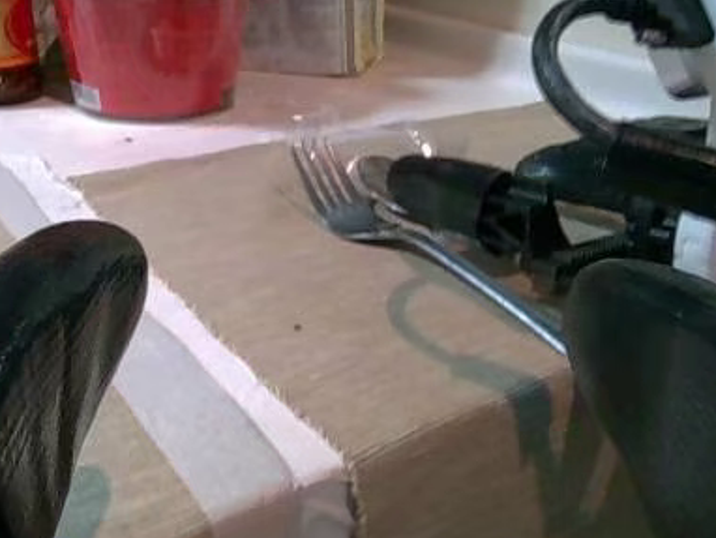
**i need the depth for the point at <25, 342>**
0.069 m

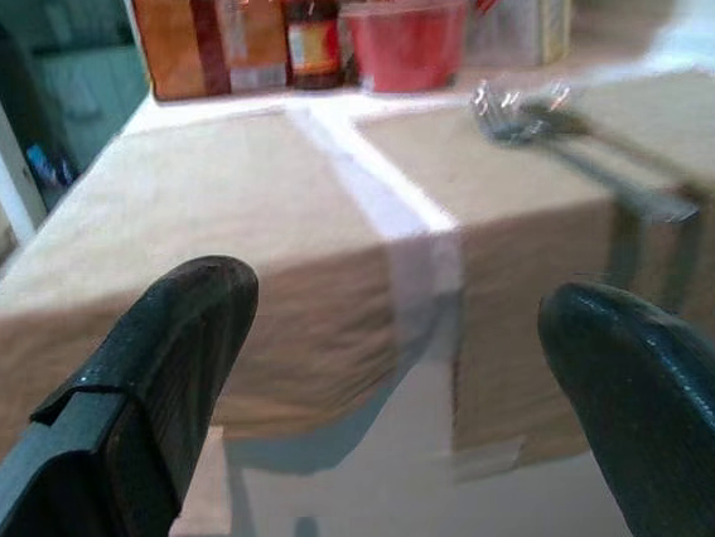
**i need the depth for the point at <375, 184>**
0.305 m

